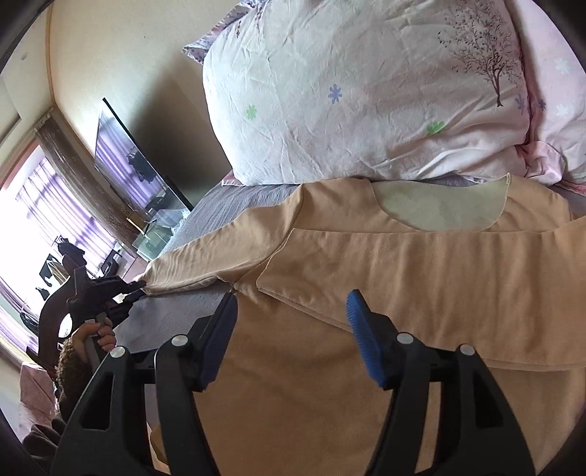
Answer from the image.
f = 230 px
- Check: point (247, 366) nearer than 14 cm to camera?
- No
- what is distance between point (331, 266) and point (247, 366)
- Around 13.6 cm
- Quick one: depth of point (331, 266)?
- Around 23.2 cm
